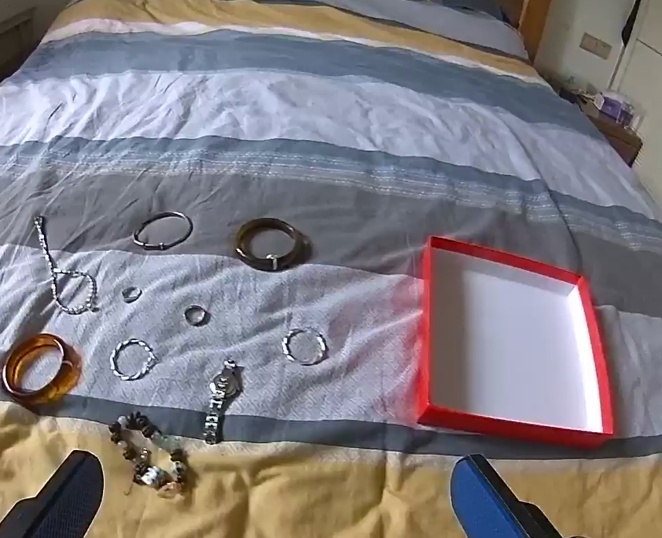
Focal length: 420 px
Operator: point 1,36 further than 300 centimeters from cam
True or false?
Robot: false
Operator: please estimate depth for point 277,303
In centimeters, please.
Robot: 41.4 centimeters
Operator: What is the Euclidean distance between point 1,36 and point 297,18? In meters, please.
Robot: 1.403 meters
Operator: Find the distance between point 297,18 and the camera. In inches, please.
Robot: 46.0 inches
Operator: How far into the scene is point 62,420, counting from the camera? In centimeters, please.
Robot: 29.2 centimeters
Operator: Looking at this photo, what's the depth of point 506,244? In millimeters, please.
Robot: 529 millimeters
